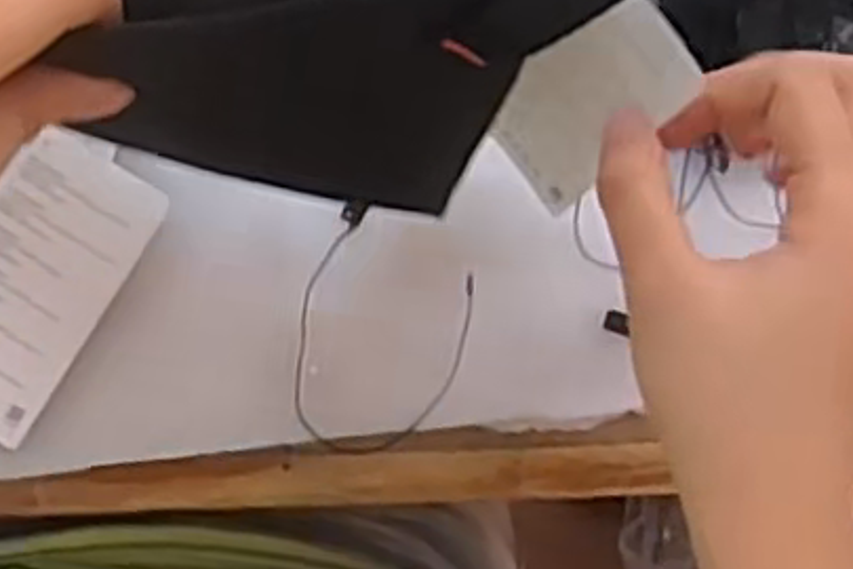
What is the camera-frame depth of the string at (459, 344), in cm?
41.7
